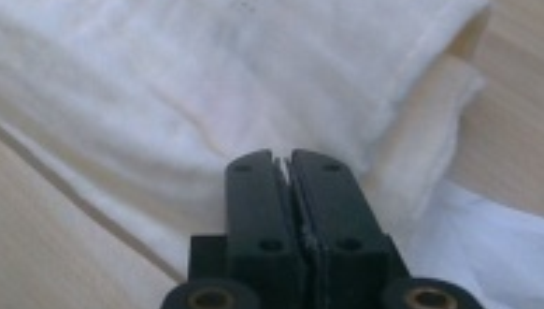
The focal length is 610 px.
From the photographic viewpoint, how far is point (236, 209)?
84 millimetres

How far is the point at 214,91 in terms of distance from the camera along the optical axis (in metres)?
0.115

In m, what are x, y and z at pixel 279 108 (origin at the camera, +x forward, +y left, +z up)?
(0.112, -0.001, 0.008)

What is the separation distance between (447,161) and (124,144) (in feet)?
0.179

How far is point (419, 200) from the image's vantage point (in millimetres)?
98

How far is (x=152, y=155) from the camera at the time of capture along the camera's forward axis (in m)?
0.104

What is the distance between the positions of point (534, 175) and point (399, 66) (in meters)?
0.037

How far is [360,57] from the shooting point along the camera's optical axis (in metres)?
0.110

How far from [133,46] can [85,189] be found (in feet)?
0.111

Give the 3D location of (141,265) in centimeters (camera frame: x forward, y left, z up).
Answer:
(10.8, 2.4, -2.0)

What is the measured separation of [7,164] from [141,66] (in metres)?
0.035

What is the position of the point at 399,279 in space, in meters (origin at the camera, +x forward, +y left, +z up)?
(0.075, -0.015, -0.015)

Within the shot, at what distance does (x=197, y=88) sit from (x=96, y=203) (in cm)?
3.0

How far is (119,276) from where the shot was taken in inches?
4.44

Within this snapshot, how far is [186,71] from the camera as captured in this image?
0.390ft

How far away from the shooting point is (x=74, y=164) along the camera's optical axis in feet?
0.360

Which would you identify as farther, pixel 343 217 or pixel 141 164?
pixel 141 164

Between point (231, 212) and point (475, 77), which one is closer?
point (231, 212)

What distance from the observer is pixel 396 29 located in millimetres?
111

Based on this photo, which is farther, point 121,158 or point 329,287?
point 121,158

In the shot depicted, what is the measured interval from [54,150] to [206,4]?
0.044 metres
